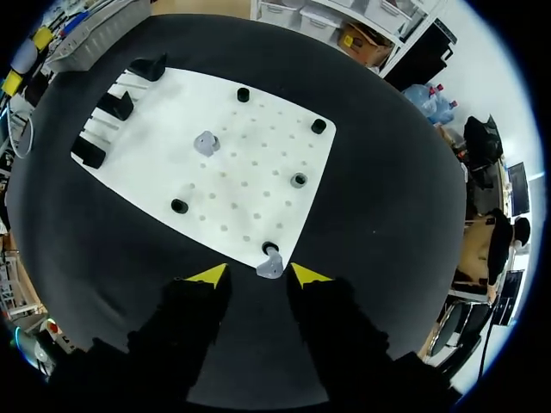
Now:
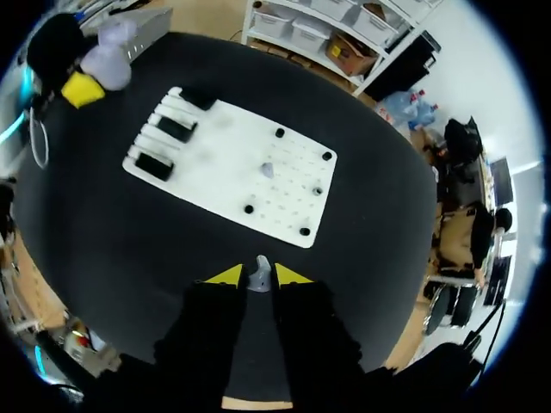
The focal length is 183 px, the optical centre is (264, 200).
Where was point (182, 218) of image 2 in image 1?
[113, 215]
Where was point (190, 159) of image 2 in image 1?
[127, 140]
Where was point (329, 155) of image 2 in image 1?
[322, 125]
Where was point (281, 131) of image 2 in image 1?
[245, 91]
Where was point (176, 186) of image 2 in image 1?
[107, 173]
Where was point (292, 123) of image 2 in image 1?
[267, 86]
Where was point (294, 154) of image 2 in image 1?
[264, 123]
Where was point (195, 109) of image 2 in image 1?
[145, 82]
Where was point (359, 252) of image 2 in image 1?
[365, 278]
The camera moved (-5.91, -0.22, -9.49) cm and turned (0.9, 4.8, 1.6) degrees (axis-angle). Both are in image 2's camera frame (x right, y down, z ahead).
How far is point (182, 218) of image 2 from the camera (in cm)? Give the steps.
Match in image 1: (113, 215)
Lens distortion: too large to triangulate
Depth: about 21.9 cm
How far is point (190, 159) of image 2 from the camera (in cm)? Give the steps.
Match in image 1: (127, 140)
Lens distortion: too large to triangulate
Depth: about 22.6 cm
